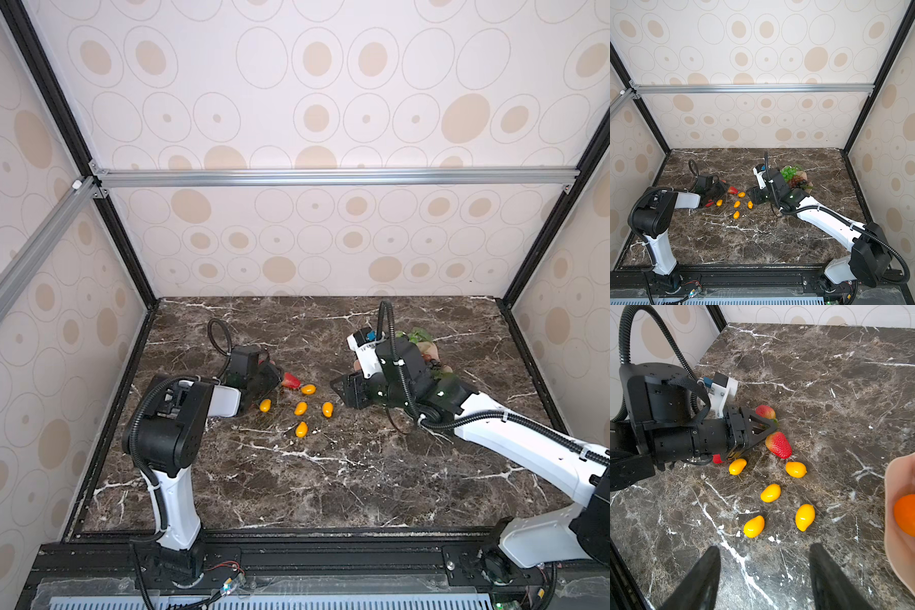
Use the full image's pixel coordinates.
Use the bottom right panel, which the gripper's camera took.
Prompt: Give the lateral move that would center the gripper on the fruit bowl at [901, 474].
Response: The side offset from the fingertips to the fruit bowl at [901, 474] works out to 17.5 cm to the right.

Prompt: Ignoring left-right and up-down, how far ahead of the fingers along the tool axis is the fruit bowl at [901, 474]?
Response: The forward distance from the fingertips along the approach axis to the fruit bowl at [901, 474] is 11.9 cm.

